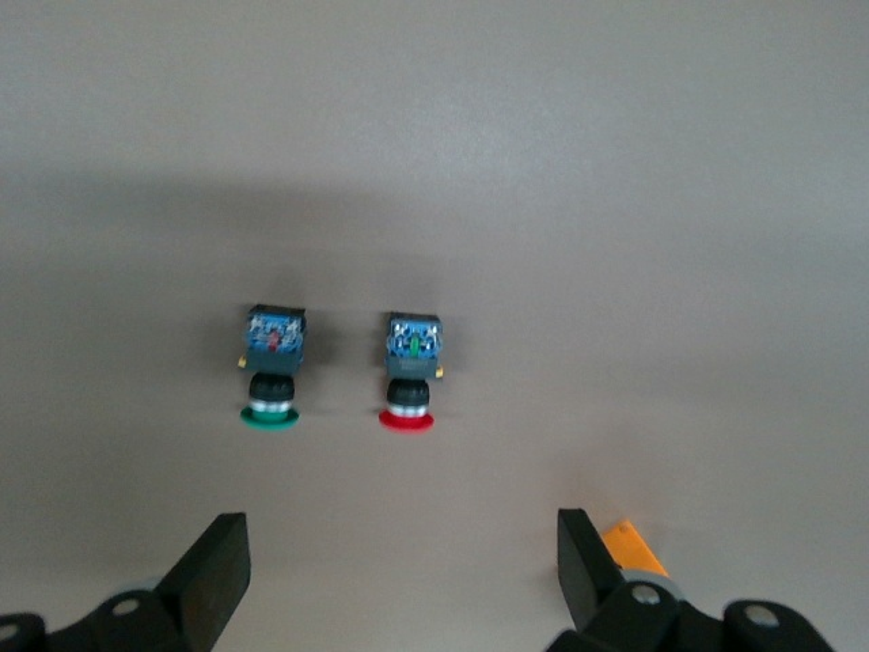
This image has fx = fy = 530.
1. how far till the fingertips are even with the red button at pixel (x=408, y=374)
185 mm
